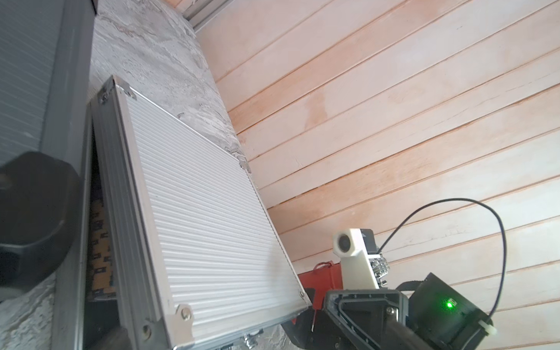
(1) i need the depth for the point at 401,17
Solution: approx. 51.6 cm
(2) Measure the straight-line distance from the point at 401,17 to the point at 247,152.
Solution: approx. 38.9 cm
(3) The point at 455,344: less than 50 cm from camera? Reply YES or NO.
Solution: YES
